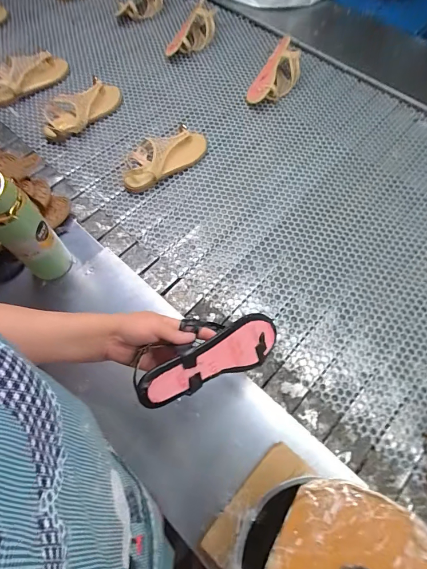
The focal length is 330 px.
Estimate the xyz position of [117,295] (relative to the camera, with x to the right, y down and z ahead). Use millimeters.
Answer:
(-188, 22, 637)

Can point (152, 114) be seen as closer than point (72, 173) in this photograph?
No

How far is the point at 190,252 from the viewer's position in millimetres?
695

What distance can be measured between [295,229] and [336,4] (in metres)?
0.859

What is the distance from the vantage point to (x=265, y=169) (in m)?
0.781

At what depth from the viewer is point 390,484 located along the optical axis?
1.717ft

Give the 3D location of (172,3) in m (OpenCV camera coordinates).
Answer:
(-0.130, -0.883, 1.026)

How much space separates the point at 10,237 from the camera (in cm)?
52.5

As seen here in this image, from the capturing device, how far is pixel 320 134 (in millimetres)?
815

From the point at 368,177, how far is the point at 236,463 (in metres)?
0.678

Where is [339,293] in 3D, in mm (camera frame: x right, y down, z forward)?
(251, 18, 652)

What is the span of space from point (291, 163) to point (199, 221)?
0.279 meters

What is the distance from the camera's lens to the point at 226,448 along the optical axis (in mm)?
544

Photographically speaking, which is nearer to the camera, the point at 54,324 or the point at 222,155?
the point at 54,324

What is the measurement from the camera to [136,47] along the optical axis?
0.969 metres

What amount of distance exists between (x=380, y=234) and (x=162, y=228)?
47.4 cm

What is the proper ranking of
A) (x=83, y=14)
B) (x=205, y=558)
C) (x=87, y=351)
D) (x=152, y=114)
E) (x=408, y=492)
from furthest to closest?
1. (x=83, y=14)
2. (x=152, y=114)
3. (x=408, y=492)
4. (x=205, y=558)
5. (x=87, y=351)

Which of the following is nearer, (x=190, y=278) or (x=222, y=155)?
(x=190, y=278)

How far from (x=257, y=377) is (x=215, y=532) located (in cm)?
23.6

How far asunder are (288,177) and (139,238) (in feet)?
1.233

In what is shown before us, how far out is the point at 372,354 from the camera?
60.5 centimetres

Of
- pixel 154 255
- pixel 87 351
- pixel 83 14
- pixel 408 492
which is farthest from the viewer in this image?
pixel 83 14

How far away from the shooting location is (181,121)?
2.776 ft
